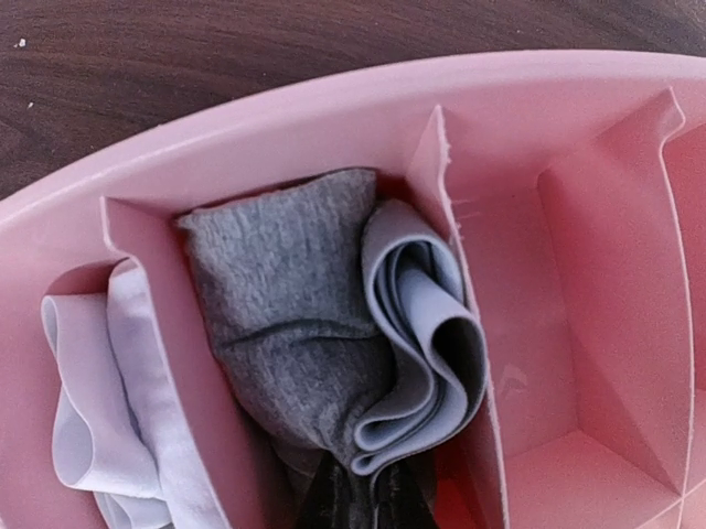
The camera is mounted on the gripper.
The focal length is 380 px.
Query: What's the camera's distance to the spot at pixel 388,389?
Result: 3.2 in
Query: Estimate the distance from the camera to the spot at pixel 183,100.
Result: 5.3 in
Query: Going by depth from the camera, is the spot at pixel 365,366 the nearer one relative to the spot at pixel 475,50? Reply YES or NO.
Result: YES
